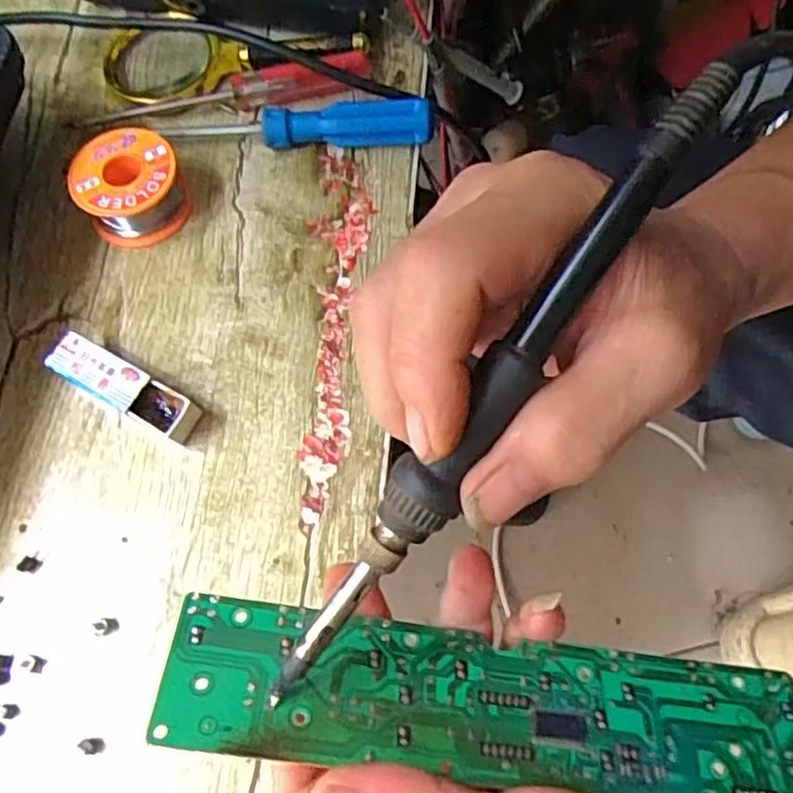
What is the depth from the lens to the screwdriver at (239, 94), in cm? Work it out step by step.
Edge pixels: (76, 127), (370, 67)
True span across the view ≈ 16.6 cm
Span in pixels = √((370 - 76)² + (127 - 67)²) = 300 px
Focal length ≈ 710 px
Depth = focal length × true span / span in pixels = 710 × 16.6 / 300 = 39.3 cm
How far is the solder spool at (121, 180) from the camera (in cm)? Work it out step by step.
Edge pixels: (66, 187), (185, 187)
True span across the view ≈ 6.2 cm
Span in pixels = 185 - 66 = 119 px
Depth = focal length × true span / span in pixels = 710 × 6.2 / 119 = 37.0 cm
